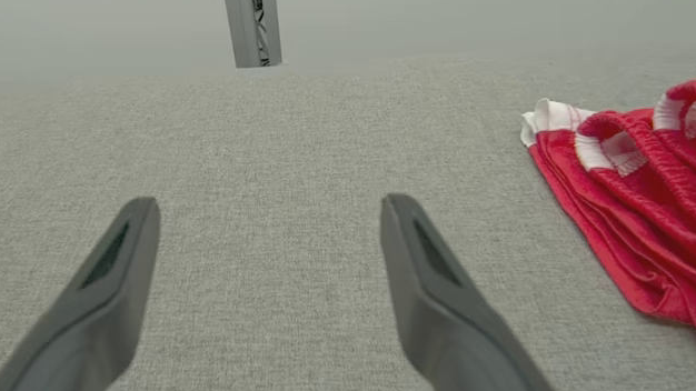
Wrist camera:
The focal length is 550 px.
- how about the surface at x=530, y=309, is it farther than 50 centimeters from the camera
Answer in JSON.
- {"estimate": false}
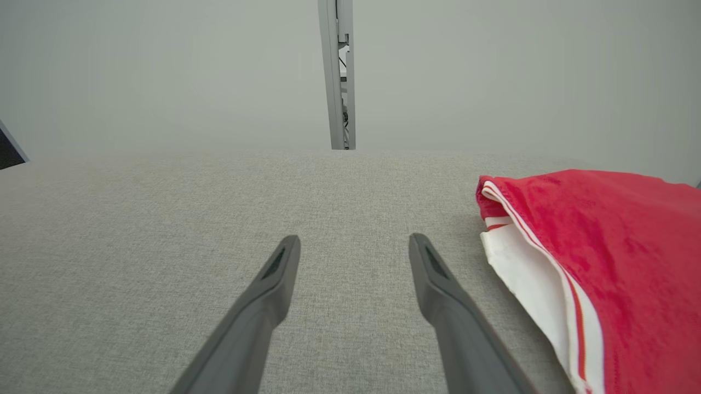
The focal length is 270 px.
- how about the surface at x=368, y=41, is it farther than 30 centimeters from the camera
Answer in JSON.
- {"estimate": true}
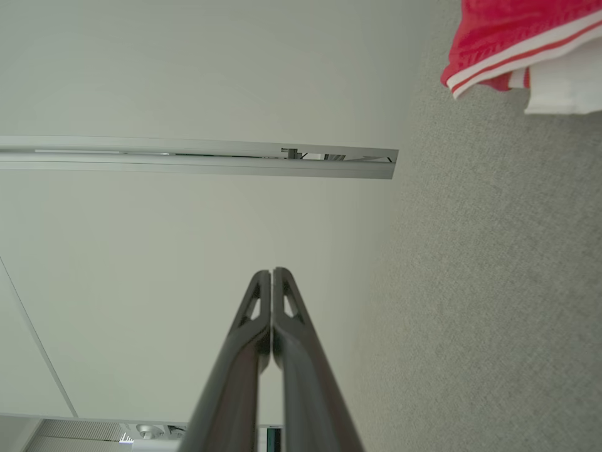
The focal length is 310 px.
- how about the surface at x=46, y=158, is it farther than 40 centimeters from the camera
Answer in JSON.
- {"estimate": true}
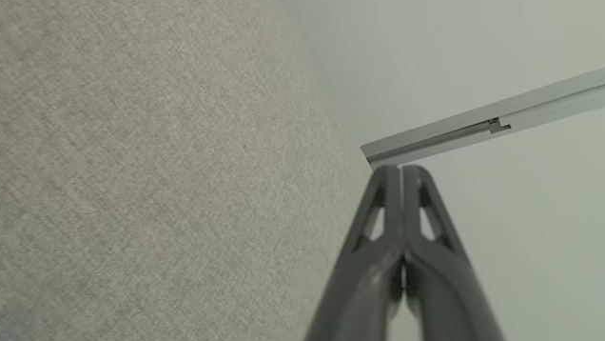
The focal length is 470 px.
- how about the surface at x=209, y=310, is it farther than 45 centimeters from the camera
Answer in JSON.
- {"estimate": false}
